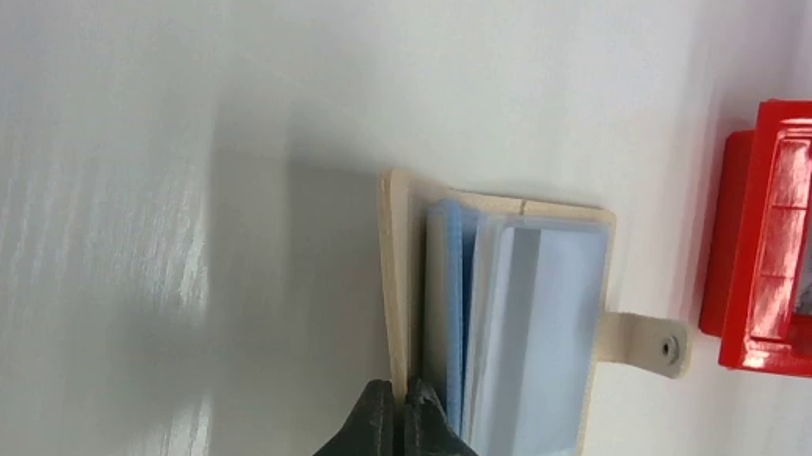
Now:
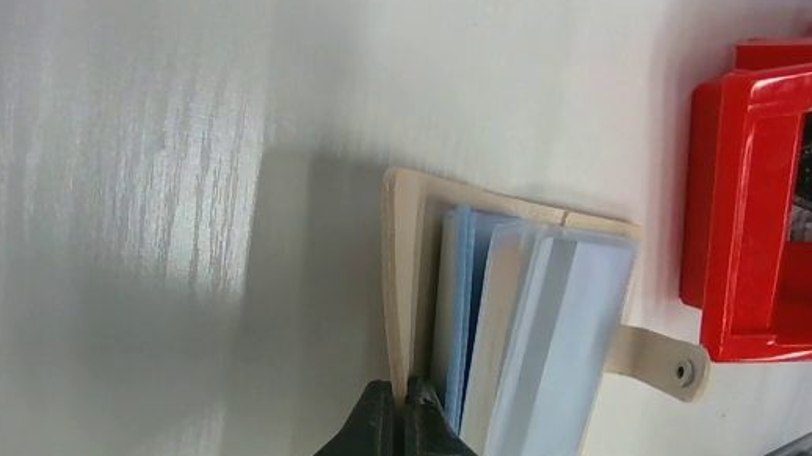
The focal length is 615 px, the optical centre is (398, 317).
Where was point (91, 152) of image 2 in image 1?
[118, 309]
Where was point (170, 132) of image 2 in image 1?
[183, 290]
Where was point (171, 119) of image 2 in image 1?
[185, 281]
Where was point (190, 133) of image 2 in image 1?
[200, 291]
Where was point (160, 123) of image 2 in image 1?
[176, 284]
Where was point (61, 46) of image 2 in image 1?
[102, 229]
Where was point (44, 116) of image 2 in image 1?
[83, 283]
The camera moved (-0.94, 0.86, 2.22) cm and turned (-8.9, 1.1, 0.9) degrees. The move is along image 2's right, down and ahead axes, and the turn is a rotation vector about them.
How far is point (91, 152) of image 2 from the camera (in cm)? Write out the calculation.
Same point in image 1: (118, 309)
Lens distortion: small
Corrected for the turn = (118, 309) rotated by (8.9, -1.1, -0.9) degrees = (99, 217)
Parallax in y = 217 - 152 = 65 px
Pixels from centre = 217 - 317 = -100 px
Depth = (focal length * move down - pixels from centre * move ahead) / parallax = (615 * 0.86 - (-100) * 2.22) / 65 = (528.9 - (-222)) / 65 = 750.9 / 65 = 11.6 cm
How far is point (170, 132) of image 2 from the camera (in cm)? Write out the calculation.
Same point in image 1: (183, 290)
Lens distortion: small
Corrected for the turn = (183, 290) rotated by (8.9, -1.1, -0.9) degrees = (164, 196)
Parallax in y = 196 - 132 = 64 px
Pixels from centre = 196 - 317 = -121 px
Depth = (focal length * move down - pixels from centre * move ahead) / parallax = (615 * 0.86 - (-121) * 2.22) / 64 = (528.9 - (-268.62)) / 64 = 797.52 / 64 = 12.5 cm
